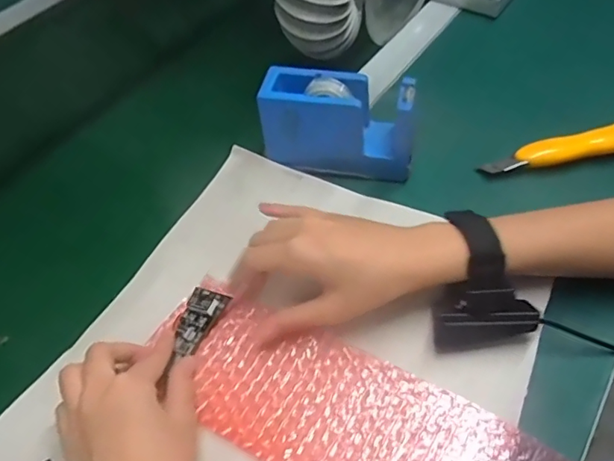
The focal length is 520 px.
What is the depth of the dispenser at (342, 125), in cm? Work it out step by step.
Edge pixels: (258, 114), (414, 129)
Actual size ≈ 13.8 cm
Size in pixels = √((414 − 258)² + (129 − 114)²) = 157 px
Depth = focal length × actual size / size in pixels = 520 × 13.8 / 157 = 45.7 cm
